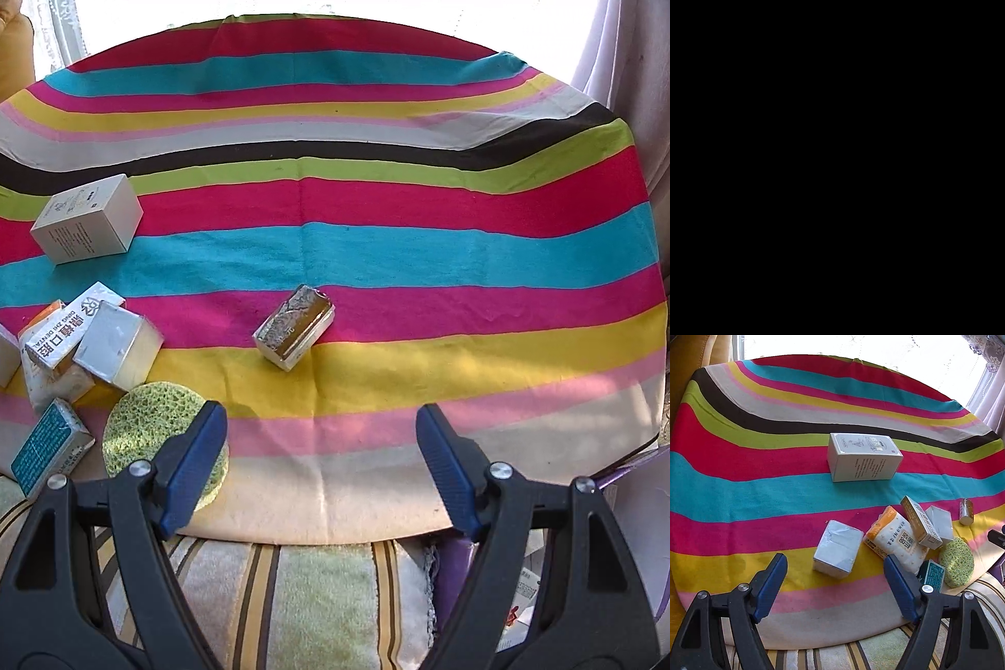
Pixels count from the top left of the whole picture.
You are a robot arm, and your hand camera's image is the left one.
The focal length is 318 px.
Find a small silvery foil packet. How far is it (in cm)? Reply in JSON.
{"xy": [295, 326], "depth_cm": 17.7}
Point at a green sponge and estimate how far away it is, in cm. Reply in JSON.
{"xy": [147, 416], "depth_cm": 15.5}
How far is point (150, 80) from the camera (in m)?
0.352
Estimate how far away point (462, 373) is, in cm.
19.3
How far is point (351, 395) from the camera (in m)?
0.184
